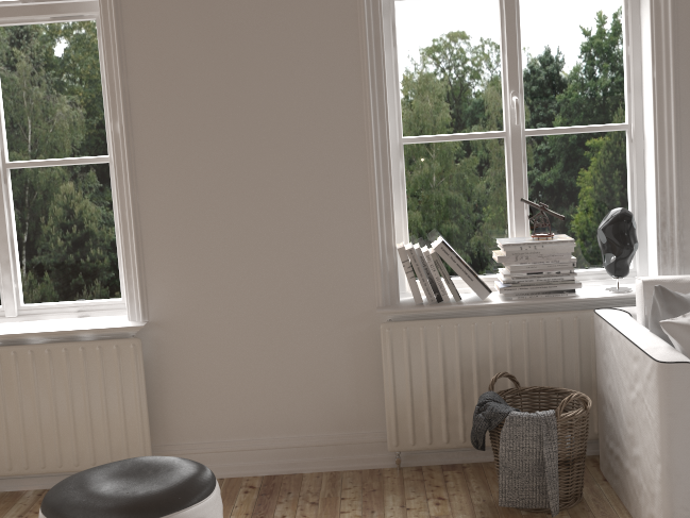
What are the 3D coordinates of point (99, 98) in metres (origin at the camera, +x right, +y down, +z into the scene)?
(-1.02, -0.67, 3.94)

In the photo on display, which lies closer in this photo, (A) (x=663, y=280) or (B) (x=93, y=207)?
(A) (x=663, y=280)

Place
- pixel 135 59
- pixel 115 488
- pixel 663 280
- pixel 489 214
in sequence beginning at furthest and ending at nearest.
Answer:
pixel 489 214, pixel 135 59, pixel 663 280, pixel 115 488

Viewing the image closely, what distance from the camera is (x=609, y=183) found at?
12.9 feet

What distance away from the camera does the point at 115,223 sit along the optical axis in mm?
3987

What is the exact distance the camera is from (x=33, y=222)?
4.01m

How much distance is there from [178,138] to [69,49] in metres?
0.64

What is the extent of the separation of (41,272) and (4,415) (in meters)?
0.61

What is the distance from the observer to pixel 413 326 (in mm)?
3747

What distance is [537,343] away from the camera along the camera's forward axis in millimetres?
3744

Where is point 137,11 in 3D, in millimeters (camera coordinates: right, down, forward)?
(-809, -968, 3679)

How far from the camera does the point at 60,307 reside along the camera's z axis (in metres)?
4.04

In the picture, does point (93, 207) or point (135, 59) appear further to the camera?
point (93, 207)

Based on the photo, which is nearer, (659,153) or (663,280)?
(663,280)

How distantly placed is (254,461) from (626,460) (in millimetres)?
1501

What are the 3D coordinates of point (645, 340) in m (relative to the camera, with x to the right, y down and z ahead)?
(0.98, 0.27, 3.06)

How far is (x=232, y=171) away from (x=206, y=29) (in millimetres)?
564

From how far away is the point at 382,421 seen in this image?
3.88 meters

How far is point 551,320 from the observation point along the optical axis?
12.2 feet

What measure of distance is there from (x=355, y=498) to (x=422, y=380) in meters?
0.53

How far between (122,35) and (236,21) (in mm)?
448

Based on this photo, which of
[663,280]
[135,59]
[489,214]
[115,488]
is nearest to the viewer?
[115,488]

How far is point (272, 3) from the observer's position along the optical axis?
366 cm
